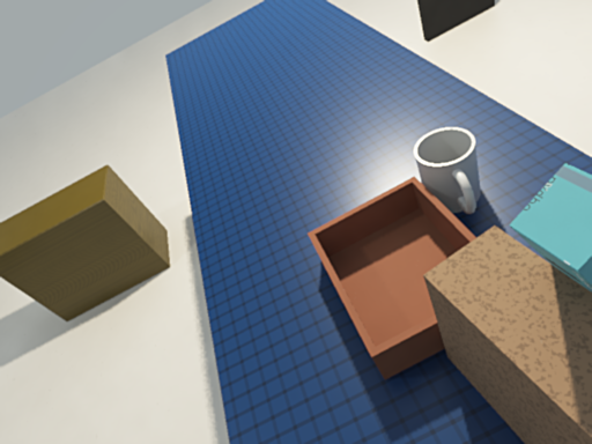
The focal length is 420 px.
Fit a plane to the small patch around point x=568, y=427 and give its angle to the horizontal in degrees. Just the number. 90
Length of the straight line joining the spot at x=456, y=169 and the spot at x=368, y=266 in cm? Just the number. 15.0
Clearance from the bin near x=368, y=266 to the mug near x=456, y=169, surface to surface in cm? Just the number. 0.6
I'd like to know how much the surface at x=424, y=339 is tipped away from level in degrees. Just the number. 90
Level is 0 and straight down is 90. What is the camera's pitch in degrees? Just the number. 41
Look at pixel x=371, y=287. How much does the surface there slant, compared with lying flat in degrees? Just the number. 0
